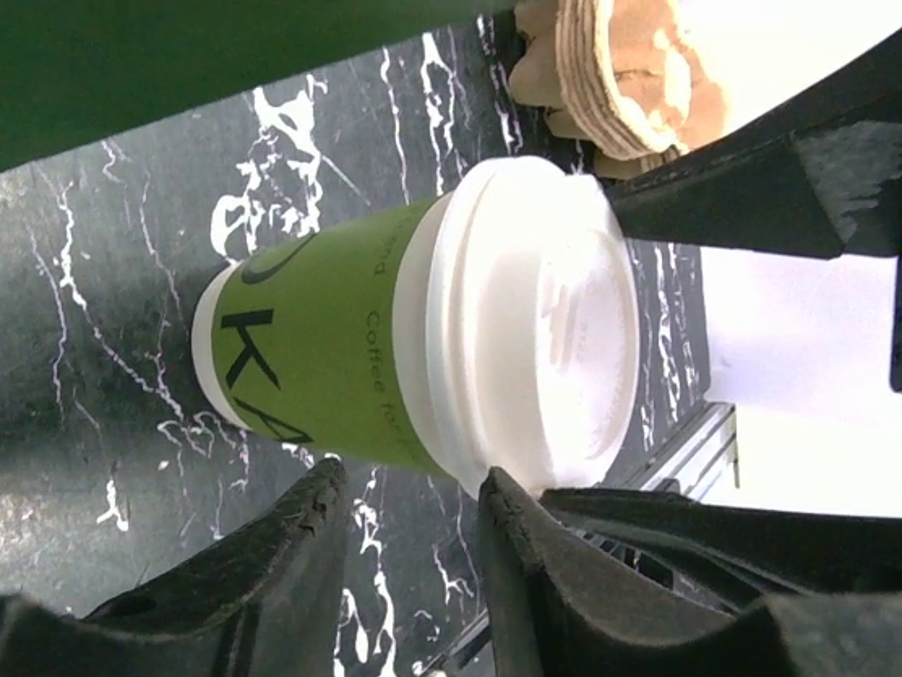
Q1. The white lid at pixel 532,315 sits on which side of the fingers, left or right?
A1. right

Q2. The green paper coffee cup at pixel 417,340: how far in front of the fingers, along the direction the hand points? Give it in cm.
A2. 2.2 cm

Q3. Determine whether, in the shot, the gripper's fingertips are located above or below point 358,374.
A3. below

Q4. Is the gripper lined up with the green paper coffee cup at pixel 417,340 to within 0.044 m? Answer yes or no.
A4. yes

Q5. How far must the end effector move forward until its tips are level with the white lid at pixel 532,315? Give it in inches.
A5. 0.8 in

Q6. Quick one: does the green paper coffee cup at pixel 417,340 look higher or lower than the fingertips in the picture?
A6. higher

